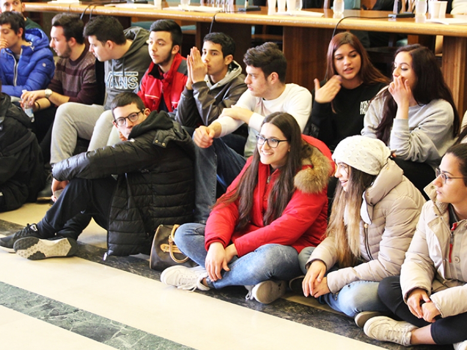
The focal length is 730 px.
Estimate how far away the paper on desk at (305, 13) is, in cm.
443.4
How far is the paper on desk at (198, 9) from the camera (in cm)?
505.5
